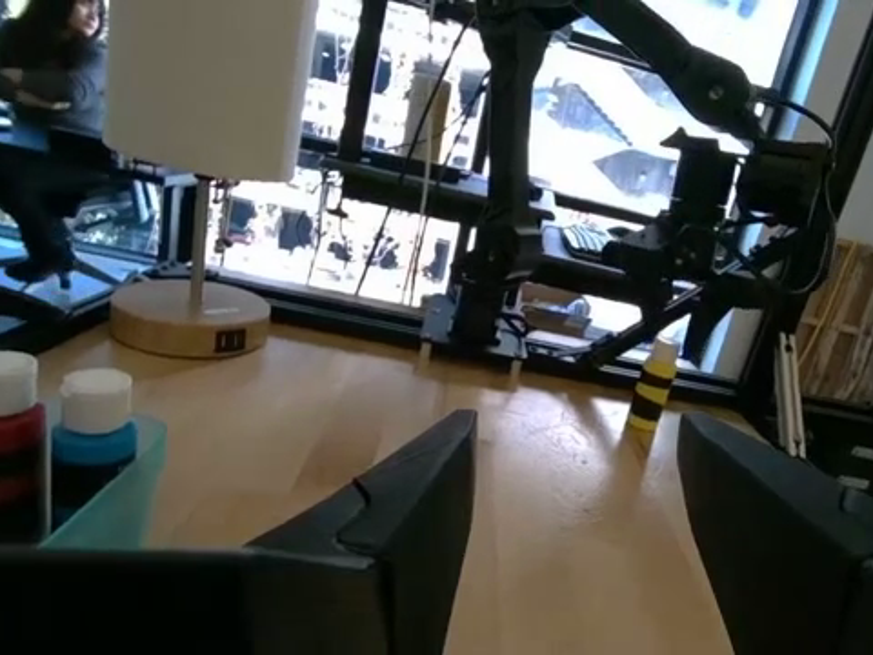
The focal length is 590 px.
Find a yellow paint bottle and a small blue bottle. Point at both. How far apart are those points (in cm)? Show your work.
Yellow paint bottle: pixel (659, 370), depth ≈ 60.9 cm
Small blue bottle: pixel (93, 435), depth ≈ 27.0 cm
Offset across the image ≈ 34.0 cm
Depth offset = 60.9 − 27.0 = 33.9 cm
Total distance = √(offset across the image² + depth offset²) = √(34.0² + 33.9²) = 48.0 cm
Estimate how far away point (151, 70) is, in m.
0.468
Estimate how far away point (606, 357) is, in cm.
72.3
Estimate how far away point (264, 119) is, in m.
0.503
